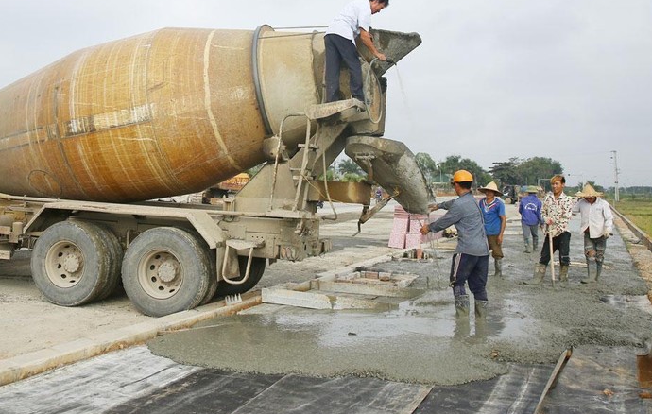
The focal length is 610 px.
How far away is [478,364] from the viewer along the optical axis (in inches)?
197

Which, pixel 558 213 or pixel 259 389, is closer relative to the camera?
pixel 259 389

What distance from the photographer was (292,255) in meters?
7.21

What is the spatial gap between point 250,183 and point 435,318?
275 cm

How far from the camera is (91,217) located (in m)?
8.23

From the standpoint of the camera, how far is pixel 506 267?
12.0 m

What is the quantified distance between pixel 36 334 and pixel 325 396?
11.8ft

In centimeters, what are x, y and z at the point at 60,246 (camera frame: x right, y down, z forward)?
(-352, 52, 807)

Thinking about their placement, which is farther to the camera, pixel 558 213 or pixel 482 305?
pixel 558 213

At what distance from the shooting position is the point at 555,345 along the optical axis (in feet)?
18.2

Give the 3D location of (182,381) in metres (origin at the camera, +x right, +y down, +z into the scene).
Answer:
(-1.10, 1.34, 4.67)

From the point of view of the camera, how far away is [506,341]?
18.9 ft

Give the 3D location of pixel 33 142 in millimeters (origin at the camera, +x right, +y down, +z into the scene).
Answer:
(-3932, -870, 8189)

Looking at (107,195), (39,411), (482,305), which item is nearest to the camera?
(39,411)

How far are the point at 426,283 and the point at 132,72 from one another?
206 inches

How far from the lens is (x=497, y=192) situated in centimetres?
1003

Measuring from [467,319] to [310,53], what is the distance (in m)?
3.60

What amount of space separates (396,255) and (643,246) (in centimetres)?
902

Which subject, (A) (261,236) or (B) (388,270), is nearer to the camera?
(A) (261,236)

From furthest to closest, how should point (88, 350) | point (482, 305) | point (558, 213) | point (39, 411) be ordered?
1. point (558, 213)
2. point (482, 305)
3. point (88, 350)
4. point (39, 411)

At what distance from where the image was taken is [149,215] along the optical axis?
25.0 ft

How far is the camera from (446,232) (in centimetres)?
1003

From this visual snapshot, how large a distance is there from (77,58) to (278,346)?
500 cm
